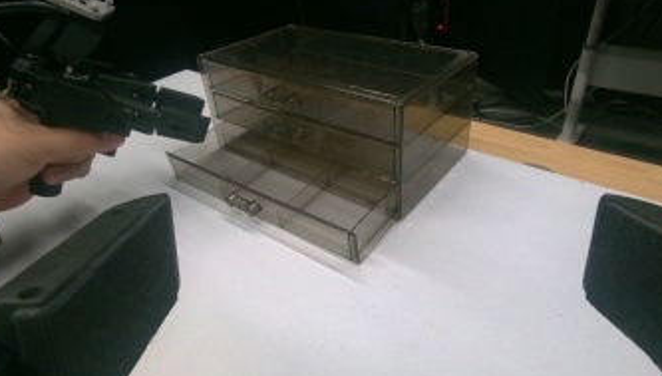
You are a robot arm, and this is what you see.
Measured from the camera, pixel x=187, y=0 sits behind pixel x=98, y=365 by 96.8 cm.
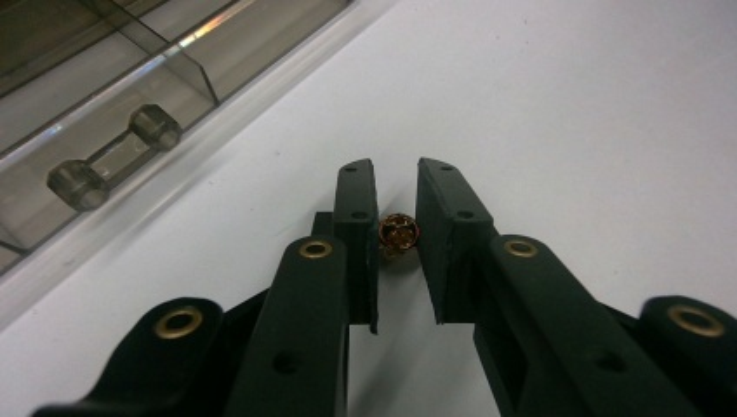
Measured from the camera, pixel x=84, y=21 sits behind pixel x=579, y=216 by 3.0 cm.
